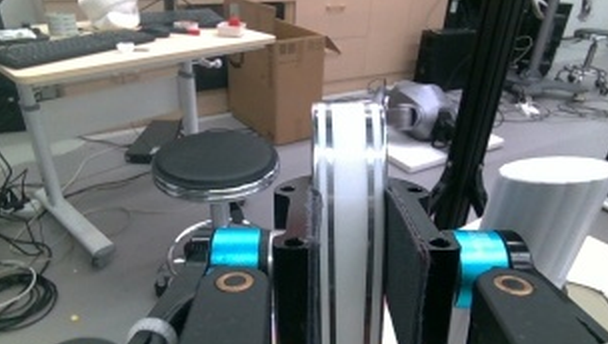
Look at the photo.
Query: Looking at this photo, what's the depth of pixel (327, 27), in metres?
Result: 2.76 m
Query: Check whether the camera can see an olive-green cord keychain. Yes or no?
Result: No
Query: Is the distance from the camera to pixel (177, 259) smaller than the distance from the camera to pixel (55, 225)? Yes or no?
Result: Yes
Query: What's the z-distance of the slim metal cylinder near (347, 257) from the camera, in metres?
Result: 0.09 m
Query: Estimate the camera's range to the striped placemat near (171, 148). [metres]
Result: Striped placemat not visible
